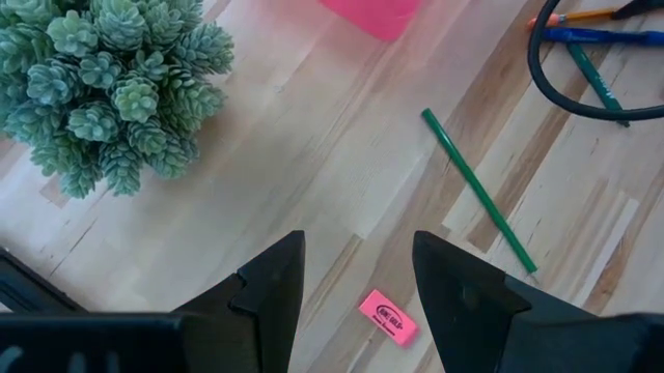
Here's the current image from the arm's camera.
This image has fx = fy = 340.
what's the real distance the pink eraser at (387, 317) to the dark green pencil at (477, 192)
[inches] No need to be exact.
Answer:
5 in
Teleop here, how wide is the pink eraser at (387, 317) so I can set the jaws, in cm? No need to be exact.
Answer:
2 cm
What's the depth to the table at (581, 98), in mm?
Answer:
297 mm
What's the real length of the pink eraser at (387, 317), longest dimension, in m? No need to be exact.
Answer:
0.05 m
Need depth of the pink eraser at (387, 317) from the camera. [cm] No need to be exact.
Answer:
27 cm
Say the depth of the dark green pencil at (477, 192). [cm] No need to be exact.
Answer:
28 cm
